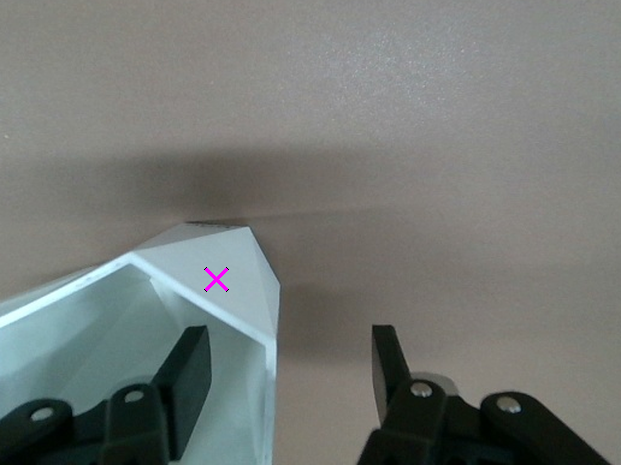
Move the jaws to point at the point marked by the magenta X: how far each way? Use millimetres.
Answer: Left by 23 mm, up by 28 mm
